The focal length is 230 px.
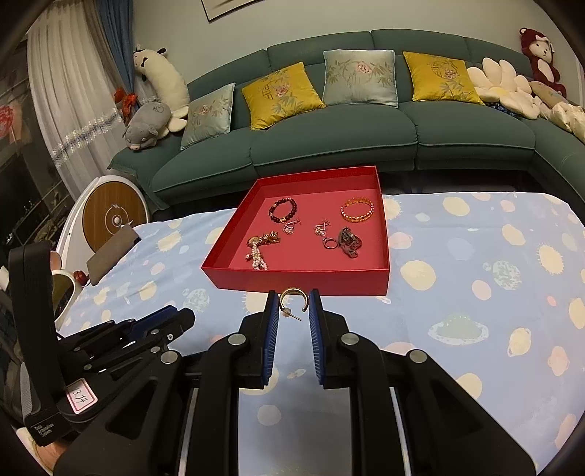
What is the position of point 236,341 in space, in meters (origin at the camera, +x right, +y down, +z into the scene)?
(-0.021, 0.038, 0.075)

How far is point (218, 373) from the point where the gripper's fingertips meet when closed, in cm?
7.6

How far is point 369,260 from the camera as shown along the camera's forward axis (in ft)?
0.937

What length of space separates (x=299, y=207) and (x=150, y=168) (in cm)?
120.5

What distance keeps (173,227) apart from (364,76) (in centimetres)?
113.2

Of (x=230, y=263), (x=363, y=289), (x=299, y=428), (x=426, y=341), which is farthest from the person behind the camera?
(x=230, y=263)

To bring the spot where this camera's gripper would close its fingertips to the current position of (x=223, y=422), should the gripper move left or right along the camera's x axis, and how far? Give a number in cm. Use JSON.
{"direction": "left", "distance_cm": 1.8}

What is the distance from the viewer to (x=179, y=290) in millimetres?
338

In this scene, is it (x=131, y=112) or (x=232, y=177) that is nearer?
(x=232, y=177)

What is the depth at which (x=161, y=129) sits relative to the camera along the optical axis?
1159 millimetres

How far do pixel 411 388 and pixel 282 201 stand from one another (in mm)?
418

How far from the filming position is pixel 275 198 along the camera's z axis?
0.469 meters

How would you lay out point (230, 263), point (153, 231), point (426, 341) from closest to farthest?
point (426, 341) < point (230, 263) < point (153, 231)

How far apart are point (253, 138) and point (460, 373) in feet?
3.577

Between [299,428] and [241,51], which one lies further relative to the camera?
[241,51]

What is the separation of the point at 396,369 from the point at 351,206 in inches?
13.45

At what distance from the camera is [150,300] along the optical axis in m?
0.335

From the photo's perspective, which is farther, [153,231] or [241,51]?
[241,51]

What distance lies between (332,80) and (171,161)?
1053 mm

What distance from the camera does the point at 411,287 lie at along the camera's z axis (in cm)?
23.6

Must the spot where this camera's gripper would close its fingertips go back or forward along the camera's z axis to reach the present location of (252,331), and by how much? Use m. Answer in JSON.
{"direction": "back", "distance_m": 0.045}

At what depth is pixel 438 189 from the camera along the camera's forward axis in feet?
3.057

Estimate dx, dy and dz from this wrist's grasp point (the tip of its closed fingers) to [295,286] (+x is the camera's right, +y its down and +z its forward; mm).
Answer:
(2, 21, 134)

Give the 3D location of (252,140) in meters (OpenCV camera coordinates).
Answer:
(-0.186, -0.450, 0.972)

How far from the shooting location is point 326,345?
7.5cm

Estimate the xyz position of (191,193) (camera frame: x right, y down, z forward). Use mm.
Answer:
(-562, -244, 1140)

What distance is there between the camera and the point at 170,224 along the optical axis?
51.5 cm
